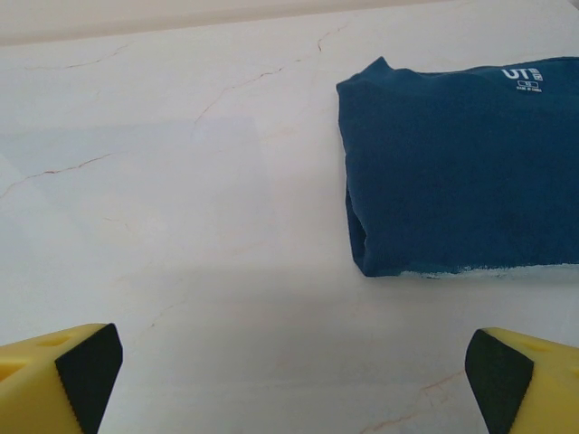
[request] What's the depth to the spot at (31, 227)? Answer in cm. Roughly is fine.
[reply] It's roughly 23 centimetres from the lens.
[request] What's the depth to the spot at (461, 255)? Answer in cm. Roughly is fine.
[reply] It's roughly 16 centimetres from the lens.
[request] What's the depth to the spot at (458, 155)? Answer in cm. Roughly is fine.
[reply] It's roughly 19 centimetres from the lens.
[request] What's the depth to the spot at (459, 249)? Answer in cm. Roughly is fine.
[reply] It's roughly 16 centimetres from the lens.
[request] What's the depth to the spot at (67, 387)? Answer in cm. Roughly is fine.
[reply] It's roughly 7 centimetres from the lens.
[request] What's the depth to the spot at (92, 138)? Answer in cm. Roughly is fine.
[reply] It's roughly 28 centimetres from the lens.
